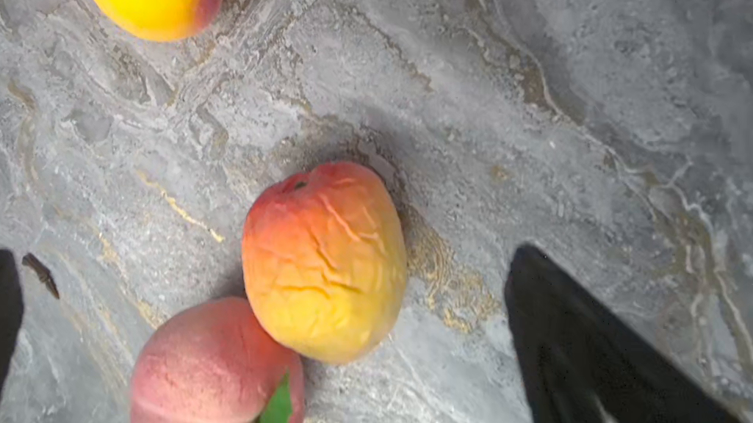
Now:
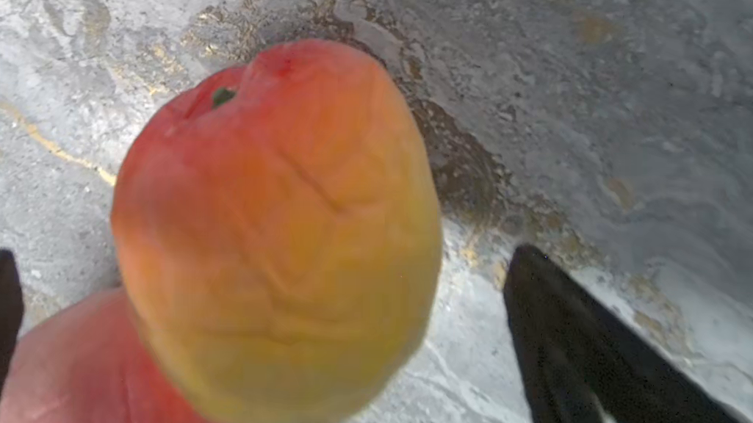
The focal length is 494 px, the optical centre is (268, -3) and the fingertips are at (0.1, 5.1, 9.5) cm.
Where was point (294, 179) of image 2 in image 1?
[337, 223]
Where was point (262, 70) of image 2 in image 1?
[321, 173]
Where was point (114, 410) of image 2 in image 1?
[236, 343]
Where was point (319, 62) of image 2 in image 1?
[351, 172]
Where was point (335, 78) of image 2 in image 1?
[360, 182]
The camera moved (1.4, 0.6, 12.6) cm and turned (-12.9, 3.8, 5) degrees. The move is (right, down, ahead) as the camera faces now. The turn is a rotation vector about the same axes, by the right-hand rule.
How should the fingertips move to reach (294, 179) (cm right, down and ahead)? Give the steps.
Same point in image 1: (337, 223)
Lens distortion: small, but non-square pixels can throw off triangulation
Depth by eye ≈ 8.3 cm
Right of the camera ≈ 0.4 cm
Down from the camera ≈ 2.8 cm
Offset = (right, down, depth) - fingertips = (0.4, 2.8, 8.3) - (0.1, 5.1, 9.5) = (0.3, -2.3, -1.2) cm
Between the fingers? no
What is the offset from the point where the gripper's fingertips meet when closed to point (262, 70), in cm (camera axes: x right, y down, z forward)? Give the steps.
Same point in image 1: (321, 173)
Lens distortion: small
Without the rotation = (321, 173) rotated by (12.9, -3.8, -5) degrees = (296, 51)
Shift in x = 296 - 262 = 34 px
Pixels from centre = 296 - 268 = 28 px
Depth = (focal length * move right - pixels from centre * move ahead) / shift = (494 * 1.4 - 28 * 12.6) / 34 = (691.6 - 352.8) / 34 = 338.8 / 34 = 10.0 cm
Right of the camera = (x - centre x) * depth / focal length = (262 - 268) * 10.0 / 494 = -0.1 cm
Down from the camera = (y - centre y) * depth / focal length = (70 - (-3)) * 10.0 / 494 = 1.5 cm
Offset = (right, down, depth) - fingertips = (-0.1, 1.5, 10.0) - (0.1, 5.1, 9.5) = (-0.2, -3.6, 0.5) cm
Between the fingers? no
